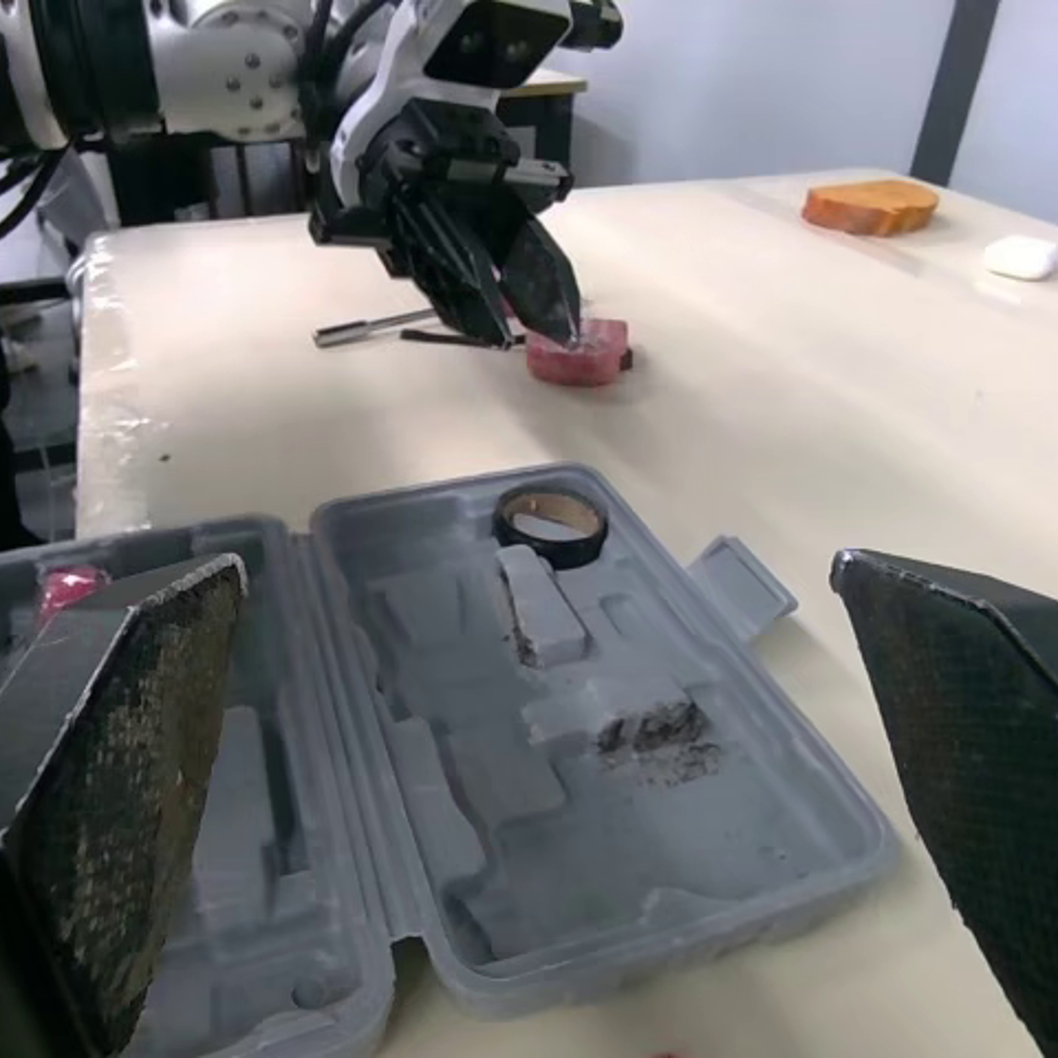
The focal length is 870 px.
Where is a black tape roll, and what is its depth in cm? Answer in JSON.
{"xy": [556, 505], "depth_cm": 33.5}
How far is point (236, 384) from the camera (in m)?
0.468
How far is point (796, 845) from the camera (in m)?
0.220
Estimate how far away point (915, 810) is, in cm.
8.4
